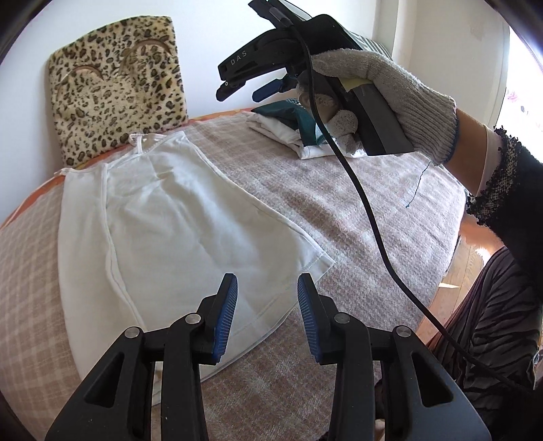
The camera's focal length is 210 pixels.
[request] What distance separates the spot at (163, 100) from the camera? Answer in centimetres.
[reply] 41.9 centimetres
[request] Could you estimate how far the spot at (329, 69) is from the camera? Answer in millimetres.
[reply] 147 millimetres
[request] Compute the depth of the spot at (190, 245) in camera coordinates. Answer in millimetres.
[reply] 206 millimetres
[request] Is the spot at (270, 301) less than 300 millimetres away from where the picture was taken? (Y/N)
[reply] Y
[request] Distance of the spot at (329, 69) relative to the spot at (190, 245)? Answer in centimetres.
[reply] 22.2 centimetres
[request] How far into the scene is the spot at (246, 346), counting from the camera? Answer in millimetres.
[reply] 146 millimetres
